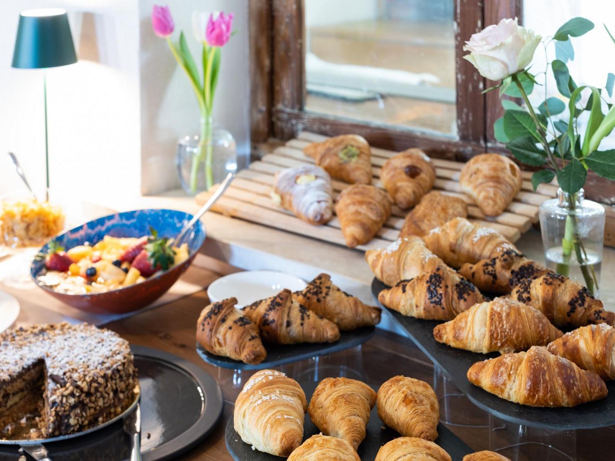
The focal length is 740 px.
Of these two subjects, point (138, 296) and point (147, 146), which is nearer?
point (138, 296)

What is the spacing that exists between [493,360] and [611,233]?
0.72 m

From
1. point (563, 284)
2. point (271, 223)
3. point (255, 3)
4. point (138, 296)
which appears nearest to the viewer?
point (563, 284)

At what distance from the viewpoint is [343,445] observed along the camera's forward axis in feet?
2.74

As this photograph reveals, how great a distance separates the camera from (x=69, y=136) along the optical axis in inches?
80.6

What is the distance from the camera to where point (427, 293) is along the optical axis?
3.66 feet

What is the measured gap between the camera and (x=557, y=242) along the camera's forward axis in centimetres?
122

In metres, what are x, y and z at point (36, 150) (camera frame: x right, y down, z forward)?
(-0.82, -0.24, 2.22)

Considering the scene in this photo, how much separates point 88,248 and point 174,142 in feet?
1.64

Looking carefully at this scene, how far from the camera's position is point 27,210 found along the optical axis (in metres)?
1.65

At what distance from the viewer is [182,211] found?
1.67 meters

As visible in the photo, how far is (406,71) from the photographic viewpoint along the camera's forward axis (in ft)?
5.89

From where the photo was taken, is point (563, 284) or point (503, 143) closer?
point (563, 284)

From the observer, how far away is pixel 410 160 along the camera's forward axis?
161 cm

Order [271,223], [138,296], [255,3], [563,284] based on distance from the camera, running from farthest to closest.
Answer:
1. [255,3]
2. [271,223]
3. [138,296]
4. [563,284]

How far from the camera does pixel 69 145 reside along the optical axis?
2059 millimetres

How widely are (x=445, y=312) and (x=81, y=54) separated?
128 cm

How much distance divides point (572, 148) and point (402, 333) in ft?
1.50

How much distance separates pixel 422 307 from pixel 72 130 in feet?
4.23

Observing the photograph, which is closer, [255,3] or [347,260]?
[347,260]

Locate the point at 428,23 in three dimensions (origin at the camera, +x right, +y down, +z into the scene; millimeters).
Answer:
(282, -480, 1712)

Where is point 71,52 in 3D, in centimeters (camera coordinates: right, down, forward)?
(-56, -43, 175)

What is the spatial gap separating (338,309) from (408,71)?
2.66 feet
